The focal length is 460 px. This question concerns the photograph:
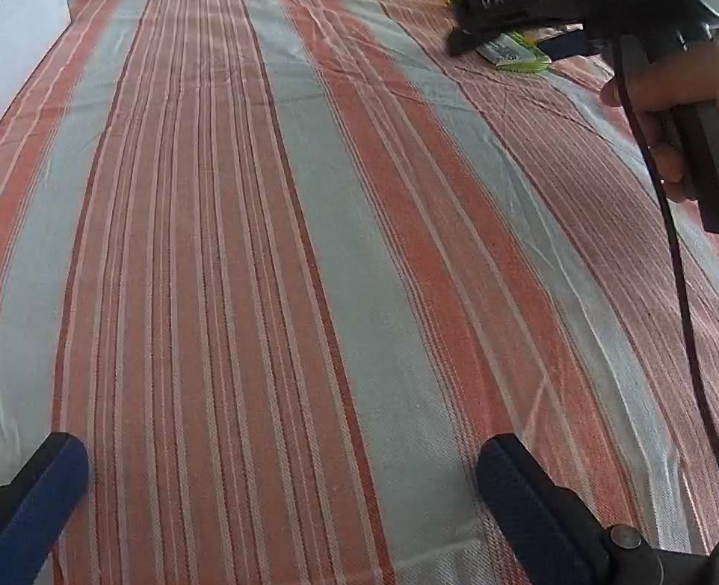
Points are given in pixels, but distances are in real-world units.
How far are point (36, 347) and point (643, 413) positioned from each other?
19.4cm

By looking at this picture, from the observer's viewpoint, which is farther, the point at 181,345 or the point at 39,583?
the point at 181,345

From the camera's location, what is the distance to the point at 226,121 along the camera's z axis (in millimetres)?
192

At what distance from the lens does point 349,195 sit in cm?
16.9

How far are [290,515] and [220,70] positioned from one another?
22.3 centimetres

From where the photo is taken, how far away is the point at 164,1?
1.003ft

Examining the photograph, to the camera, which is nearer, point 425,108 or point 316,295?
point 316,295

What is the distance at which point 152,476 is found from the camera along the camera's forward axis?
9.8 cm

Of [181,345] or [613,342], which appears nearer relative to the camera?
[181,345]

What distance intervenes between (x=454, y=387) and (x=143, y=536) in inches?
3.55

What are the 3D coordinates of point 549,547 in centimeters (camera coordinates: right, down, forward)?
(3.9, 4.7, 7.3)

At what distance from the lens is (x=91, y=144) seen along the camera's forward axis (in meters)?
0.174

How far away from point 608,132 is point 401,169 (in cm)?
15.9

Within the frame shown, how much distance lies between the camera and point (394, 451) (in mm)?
112

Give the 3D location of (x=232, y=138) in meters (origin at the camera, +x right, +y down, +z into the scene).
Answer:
(-0.052, -0.066, 0.184)

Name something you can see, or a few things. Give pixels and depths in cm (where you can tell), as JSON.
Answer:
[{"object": "dark cable", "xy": [700, 390]}, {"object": "green packet", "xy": [517, 54], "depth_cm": 26.8}]

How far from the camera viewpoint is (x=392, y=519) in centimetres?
10.1

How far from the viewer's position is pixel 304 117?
0.654 ft
